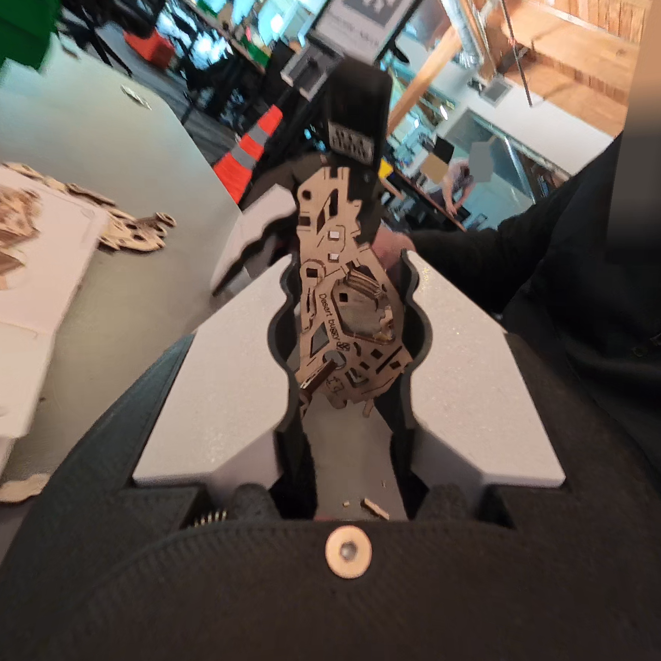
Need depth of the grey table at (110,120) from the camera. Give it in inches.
15.1 in, roughly.

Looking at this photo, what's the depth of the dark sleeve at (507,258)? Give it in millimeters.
About 431 mm from the camera.

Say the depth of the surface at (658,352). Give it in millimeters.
Around 257 mm.

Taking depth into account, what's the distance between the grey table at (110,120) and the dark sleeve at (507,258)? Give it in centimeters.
Around 46.8 cm, point to point.

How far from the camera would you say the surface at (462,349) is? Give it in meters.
0.087 m or so.

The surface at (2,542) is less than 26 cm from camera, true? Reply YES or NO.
YES

